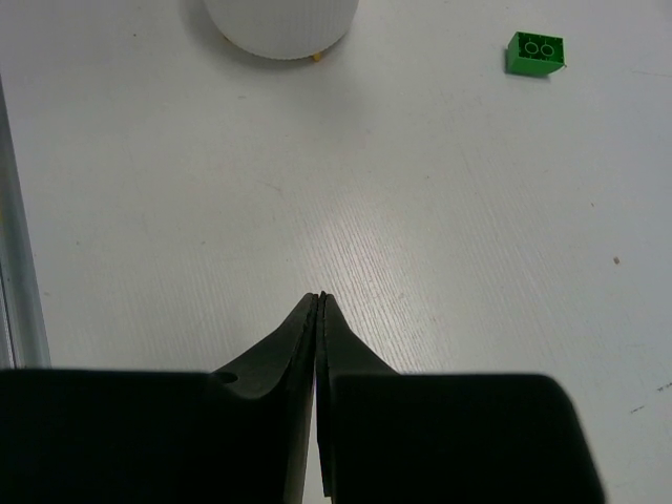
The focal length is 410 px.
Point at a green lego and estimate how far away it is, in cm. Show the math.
Location: (537, 53)
Endpoints: (505, 51), (565, 60)
Apparent size = √((565 − 505)² + (60 − 51)²) = 61 px
True size ≈ 5.7 cm
Distance = focal length × true size ÷ apparent size = 410 × 5.7 ÷ 61 = 38.3 cm
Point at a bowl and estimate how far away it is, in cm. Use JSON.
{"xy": [278, 26], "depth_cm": 33.6}
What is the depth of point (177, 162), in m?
0.363
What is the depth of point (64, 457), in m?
0.029
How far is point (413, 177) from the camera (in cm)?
37.6
